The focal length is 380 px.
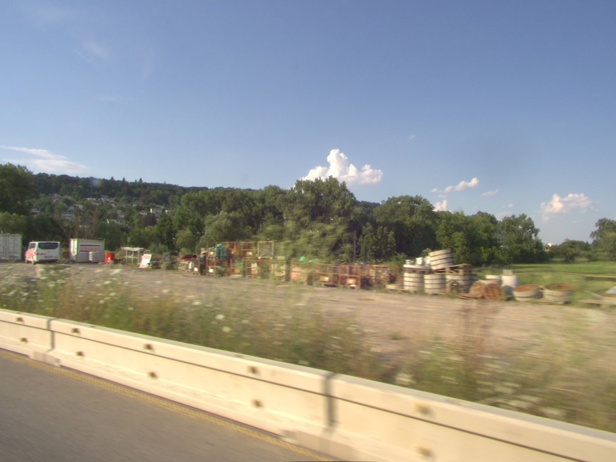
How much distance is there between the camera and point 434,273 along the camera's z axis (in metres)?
15.4

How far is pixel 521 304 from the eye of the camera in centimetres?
1071

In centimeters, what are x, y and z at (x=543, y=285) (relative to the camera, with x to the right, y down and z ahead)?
(871, 194, 1347)

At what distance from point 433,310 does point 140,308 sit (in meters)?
7.23

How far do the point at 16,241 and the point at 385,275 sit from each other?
39.9 meters

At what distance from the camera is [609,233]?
3.06 meters

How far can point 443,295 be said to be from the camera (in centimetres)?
1290

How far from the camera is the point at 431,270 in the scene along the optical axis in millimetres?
14892

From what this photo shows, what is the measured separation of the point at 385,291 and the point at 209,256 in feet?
40.6

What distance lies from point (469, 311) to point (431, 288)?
4.00m

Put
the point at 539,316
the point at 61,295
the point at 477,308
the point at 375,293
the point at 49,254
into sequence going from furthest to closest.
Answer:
the point at 49,254 > the point at 375,293 > the point at 477,308 > the point at 539,316 > the point at 61,295

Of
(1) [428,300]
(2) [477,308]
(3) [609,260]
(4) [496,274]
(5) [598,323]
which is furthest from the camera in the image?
(4) [496,274]

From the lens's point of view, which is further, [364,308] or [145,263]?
[145,263]

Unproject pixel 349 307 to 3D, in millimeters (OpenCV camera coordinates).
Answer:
(1155, 1992, 10237)

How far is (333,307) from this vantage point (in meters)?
10.1

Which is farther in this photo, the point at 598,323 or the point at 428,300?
the point at 428,300

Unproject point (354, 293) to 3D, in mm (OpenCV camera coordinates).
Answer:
(1694, 2148, 13449)

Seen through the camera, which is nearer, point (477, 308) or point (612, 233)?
point (612, 233)

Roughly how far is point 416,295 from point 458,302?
193 cm

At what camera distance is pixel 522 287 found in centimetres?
1361

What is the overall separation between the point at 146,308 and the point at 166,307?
1.07ft

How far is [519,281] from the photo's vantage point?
1278cm

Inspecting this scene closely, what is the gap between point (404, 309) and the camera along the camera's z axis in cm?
991
